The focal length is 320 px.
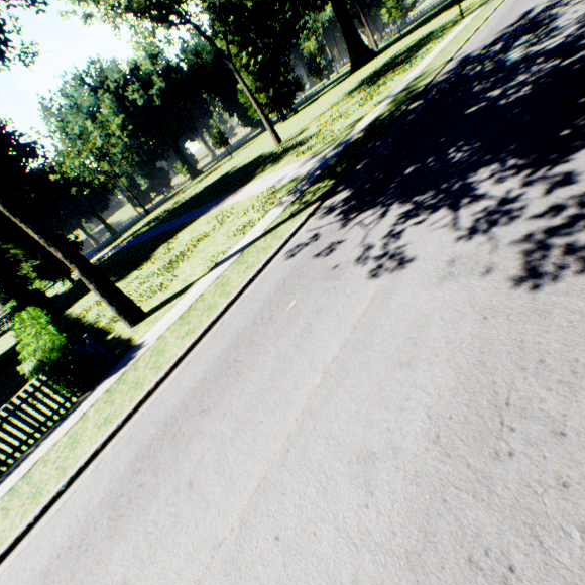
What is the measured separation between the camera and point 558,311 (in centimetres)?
374

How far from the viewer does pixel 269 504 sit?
3854 mm

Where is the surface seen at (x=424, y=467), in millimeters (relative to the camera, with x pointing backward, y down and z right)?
(-3264, 1722, 1298)

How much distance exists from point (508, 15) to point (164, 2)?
2534 centimetres

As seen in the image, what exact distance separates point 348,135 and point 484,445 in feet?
56.2

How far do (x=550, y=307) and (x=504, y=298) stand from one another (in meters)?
0.50

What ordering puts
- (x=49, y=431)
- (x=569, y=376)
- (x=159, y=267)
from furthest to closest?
(x=159, y=267) → (x=49, y=431) → (x=569, y=376)

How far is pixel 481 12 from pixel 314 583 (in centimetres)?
3654

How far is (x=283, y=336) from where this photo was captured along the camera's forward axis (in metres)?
6.33

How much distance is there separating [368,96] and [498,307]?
2569 centimetres

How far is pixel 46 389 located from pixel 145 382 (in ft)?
23.2

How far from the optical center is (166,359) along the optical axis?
322 inches

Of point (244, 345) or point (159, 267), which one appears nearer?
point (244, 345)

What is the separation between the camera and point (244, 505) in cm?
402

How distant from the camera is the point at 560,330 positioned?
356 cm

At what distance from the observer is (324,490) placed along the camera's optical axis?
3.62 metres

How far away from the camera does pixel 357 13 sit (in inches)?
2851

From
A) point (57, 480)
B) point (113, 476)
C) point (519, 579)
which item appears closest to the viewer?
point (519, 579)

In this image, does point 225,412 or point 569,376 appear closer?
point 569,376

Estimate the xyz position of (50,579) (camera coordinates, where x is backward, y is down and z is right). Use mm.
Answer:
(-4854, 4240, -3582)

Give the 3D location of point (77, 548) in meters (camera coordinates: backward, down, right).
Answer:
(-5.05, 3.93, -3.33)

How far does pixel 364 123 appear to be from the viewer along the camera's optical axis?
56.3 feet

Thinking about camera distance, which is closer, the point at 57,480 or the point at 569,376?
the point at 569,376
